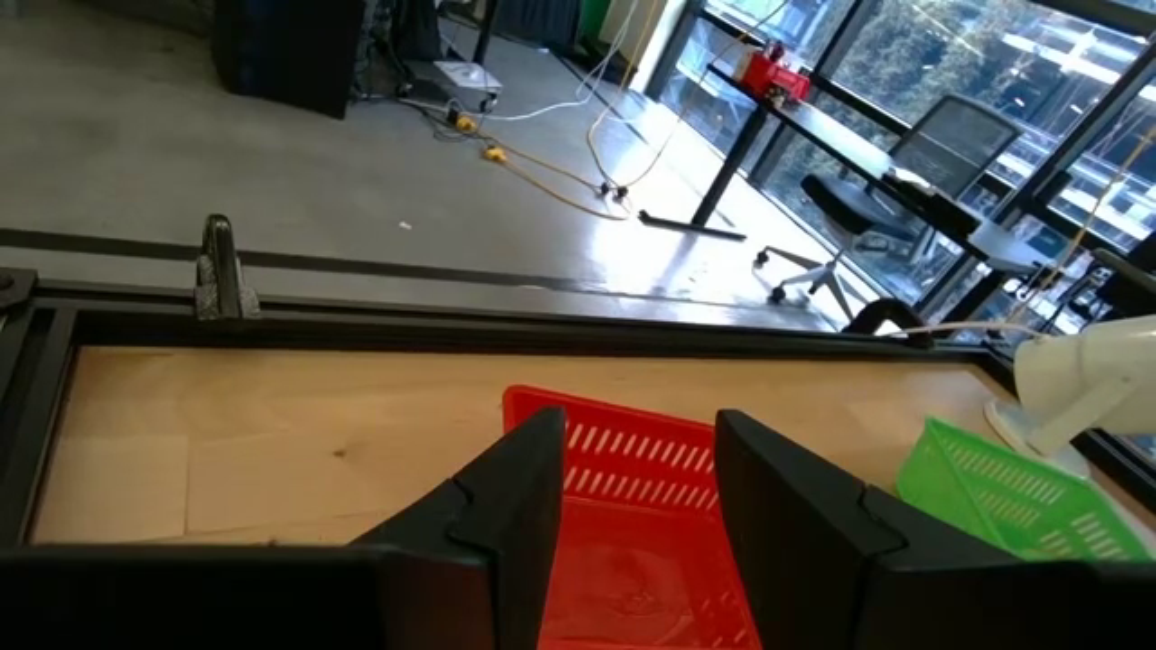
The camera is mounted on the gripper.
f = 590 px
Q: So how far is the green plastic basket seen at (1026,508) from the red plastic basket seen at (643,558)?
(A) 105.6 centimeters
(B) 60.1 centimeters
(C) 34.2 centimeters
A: C
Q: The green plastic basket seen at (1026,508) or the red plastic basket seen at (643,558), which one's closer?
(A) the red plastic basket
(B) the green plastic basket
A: A
